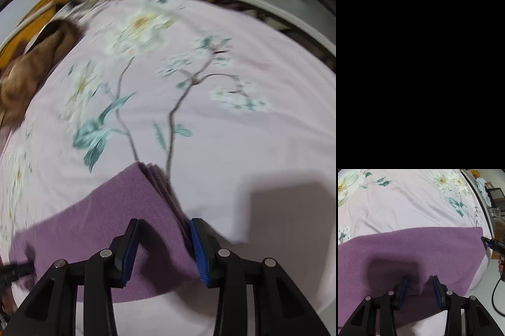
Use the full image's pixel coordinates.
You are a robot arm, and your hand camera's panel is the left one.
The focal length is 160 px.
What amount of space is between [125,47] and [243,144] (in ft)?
0.901

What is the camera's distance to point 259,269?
0.191ft

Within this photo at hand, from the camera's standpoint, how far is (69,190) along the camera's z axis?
8.26 inches

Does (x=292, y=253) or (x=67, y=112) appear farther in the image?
(x=67, y=112)

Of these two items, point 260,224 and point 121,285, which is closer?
point 121,285

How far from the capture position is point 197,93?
14.6 cm

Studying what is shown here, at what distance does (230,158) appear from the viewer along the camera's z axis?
0.398 ft

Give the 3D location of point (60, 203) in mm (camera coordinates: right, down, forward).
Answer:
(-178, 56, 216)

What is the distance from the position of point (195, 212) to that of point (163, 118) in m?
0.097

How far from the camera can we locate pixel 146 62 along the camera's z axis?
7.77 inches

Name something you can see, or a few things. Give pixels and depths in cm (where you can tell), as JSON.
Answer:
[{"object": "purple garment", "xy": [114, 207], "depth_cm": 13.2}, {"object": "brown garment", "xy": [26, 75]}]

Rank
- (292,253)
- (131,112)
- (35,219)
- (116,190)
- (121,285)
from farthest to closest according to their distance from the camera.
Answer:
(35,219), (131,112), (116,190), (292,253), (121,285)

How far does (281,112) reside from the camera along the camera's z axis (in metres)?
0.103

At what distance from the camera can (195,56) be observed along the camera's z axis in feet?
0.512

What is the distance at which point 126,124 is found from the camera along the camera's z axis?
0.600ft

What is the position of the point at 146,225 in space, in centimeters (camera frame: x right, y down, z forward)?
(-1.7, 4.4, 11.6)

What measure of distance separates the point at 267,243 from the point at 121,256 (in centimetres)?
10.6

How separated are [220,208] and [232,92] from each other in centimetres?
10.4
